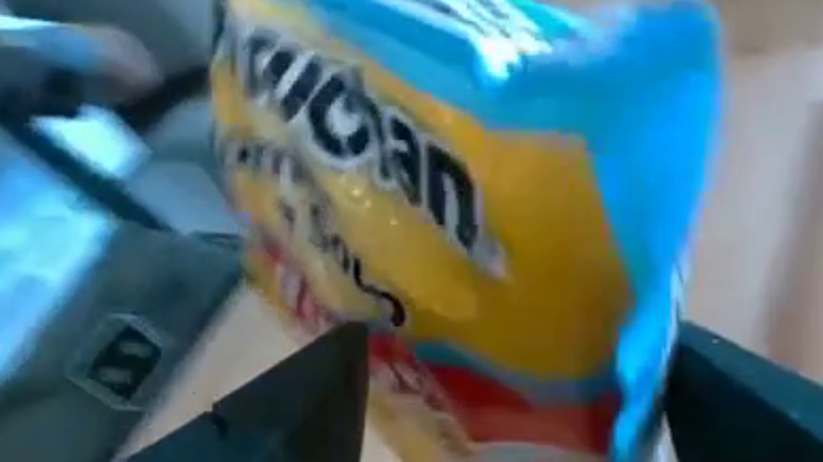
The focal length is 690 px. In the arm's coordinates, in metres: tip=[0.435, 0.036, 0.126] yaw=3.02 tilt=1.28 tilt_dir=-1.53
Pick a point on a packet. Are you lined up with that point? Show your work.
Packet: at (476, 212)
Going straight down, the gripper lands at: (510, 350)
Gap right in the picture ≈ 0.009 m (measured in the arm's xy plane; from this camera angle, the point appears left of the landing spot)
Gap up in the picture ≈ -0.010 m (measured in the arm's xy plane; from this camera angle, the point appears above the landing spot)
Picture right, in the arm's axes = (cos(yaw), sin(yaw)) = (cos(3.02), sin(3.02)) = (-0.993, 0.121)
Picture up, in the arm's axes = (-sin(yaw), cos(yaw)) = (-0.121, -0.993)
Move = gap right × picture right + gap up × picture up = 0.009 × (-0.993, 0.121) + (-0.010) × (-0.121, -0.993) = (-0.008, 0.011) m
Target = tip + move = (0.435, 0.036) + (-0.008, 0.011) = (0.427, 0.047) m
Distance to move = √((-0.008)² + 0.011²) = 0.014 m
Lined up (within 0.02 m)? 0.014 < 0.02, so yes
